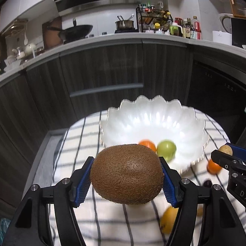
Seen from the camera, of the mango near (169, 219) and the fuzzy brown kiwi near (127, 174) the further one is the mango.
Comparing how far pixel (207, 110) and pixel (87, 142) are from the camera, the farther is pixel (207, 110).
The distance of pixel (83, 92) from the fuzzy brown kiwi near (127, 174) is about 88 centimeters.
Pixel (26, 139) has a depth from the camera of 70 centimeters.
The estimated depth of pixel (65, 38) from the camera is 73 centimeters.
The distance of pixel (207, 110) from the mango near (169, 219) is about 77 centimeters.
Judging by eye, pixel (121, 75) is 80 centimeters from the camera.
Pixel (83, 92) appears at a camera distance of 85 centimeters.
